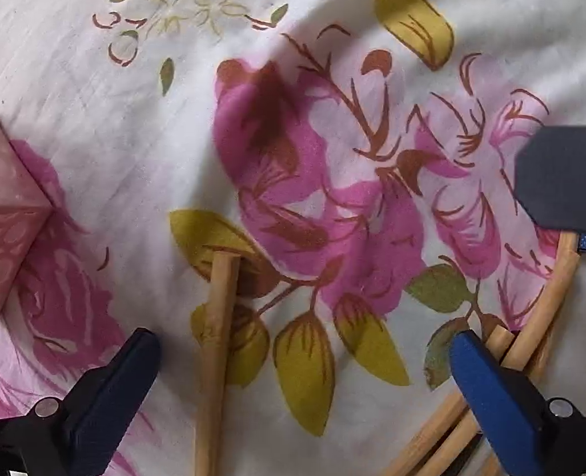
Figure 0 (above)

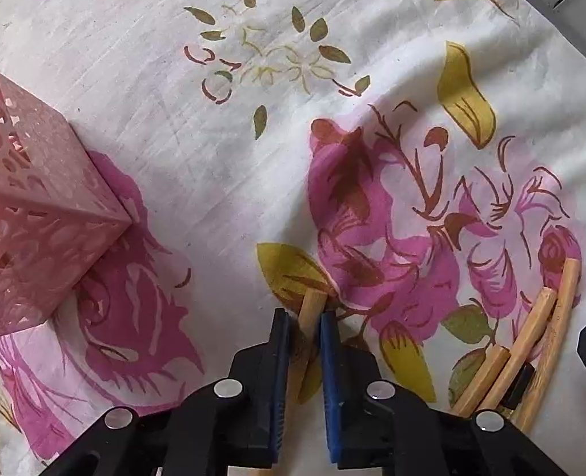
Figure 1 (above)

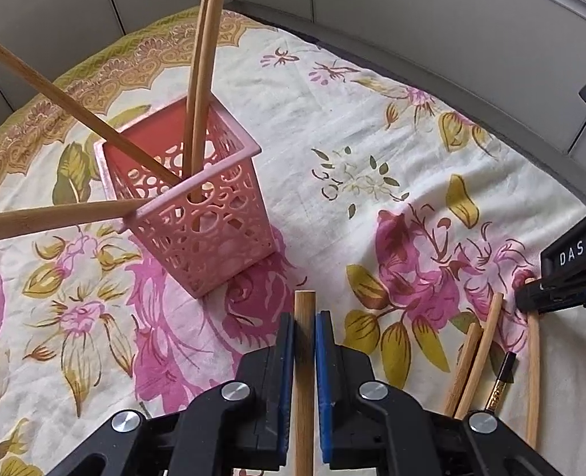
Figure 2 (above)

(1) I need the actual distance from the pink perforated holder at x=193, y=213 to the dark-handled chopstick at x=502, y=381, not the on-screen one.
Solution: Around 8.2 in, point to point.
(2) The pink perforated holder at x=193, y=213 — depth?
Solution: Maybe 6.9 in.
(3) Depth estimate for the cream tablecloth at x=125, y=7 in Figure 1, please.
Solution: About 5.2 in from the camera.
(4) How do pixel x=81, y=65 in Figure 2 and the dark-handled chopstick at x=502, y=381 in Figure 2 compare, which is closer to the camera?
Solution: The dark-handled chopstick at x=502, y=381 in Figure 2 is nearer.
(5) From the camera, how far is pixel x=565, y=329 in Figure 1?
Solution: About 4.8 in.
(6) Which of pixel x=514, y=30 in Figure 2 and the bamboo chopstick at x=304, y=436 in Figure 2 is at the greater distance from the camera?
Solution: That would be pixel x=514, y=30 in Figure 2.
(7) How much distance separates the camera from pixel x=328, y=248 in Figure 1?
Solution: 5.1 in or so.
